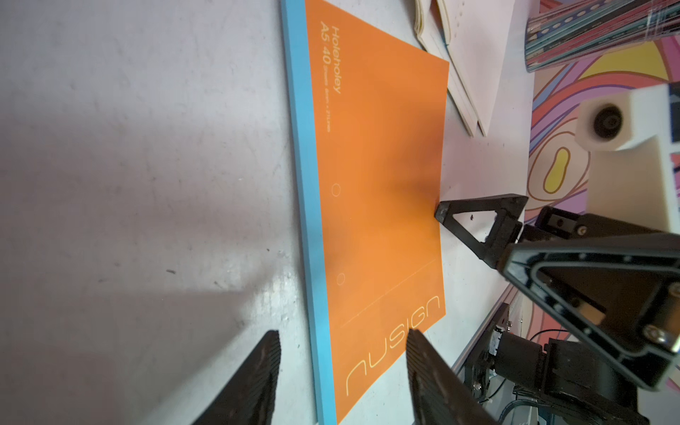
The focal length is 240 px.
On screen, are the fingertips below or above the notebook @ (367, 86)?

below

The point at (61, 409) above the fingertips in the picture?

no

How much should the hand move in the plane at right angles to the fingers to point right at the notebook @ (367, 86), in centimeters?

right 1.5 cm, up 8.5 cm

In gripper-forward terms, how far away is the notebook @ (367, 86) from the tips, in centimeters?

9.5 cm

